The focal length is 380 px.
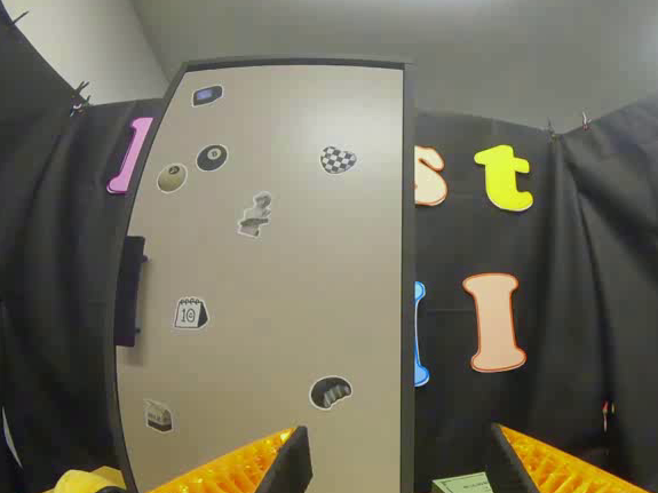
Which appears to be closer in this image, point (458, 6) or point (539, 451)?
point (539, 451)

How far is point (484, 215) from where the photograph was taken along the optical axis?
103.8 cm

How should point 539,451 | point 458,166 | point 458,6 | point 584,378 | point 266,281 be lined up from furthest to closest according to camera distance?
point 458,6 > point 458,166 > point 584,378 > point 266,281 > point 539,451

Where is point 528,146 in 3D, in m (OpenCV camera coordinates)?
(0.664, -0.411, 1.090)

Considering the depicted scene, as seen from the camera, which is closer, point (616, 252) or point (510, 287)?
point (616, 252)

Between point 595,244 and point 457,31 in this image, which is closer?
point 595,244

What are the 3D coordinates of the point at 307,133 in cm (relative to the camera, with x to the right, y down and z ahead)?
(-3.3, -16.9, 46.4)

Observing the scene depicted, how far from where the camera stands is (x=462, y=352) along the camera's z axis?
35.34 inches

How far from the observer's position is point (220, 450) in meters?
0.352

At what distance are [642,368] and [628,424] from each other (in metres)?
0.157

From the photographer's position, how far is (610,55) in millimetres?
1369

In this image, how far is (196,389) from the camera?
37.3 centimetres

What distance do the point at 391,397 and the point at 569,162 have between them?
0.968 metres

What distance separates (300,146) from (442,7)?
183.9cm

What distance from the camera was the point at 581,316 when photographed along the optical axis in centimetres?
75.1

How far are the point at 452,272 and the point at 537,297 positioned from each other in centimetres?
26.6

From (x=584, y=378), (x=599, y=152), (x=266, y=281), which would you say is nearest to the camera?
(x=266, y=281)

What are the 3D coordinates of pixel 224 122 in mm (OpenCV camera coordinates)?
(-152, -196, 477)

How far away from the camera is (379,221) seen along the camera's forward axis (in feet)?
1.378

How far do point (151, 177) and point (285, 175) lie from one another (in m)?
0.190

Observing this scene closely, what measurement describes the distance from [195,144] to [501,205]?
92.4cm

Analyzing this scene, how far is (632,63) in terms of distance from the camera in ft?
4.352

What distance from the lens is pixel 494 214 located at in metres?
1.037
